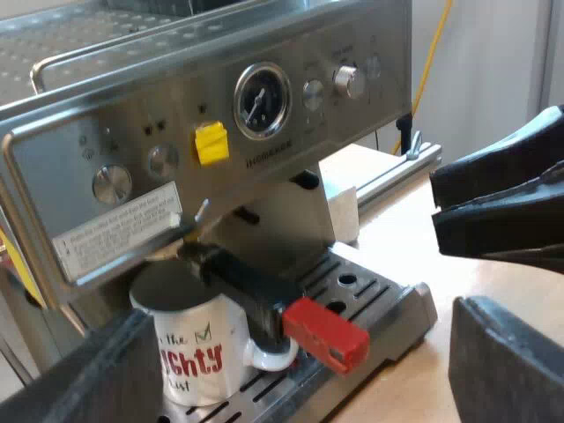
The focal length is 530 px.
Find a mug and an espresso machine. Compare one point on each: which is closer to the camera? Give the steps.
Mug: at (198, 352), depth ~ 38.7 cm
Espresso machine: at (176, 115), depth ~ 27.7 cm
Compare the depths: 27.7 < 38.7
Closer: espresso machine
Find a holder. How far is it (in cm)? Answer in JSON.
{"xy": [256, 286], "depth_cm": 30.5}
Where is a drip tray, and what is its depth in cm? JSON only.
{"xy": [397, 304], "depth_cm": 48.9}
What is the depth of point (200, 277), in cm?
33.5
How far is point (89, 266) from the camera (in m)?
0.269
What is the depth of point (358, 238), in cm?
69.1
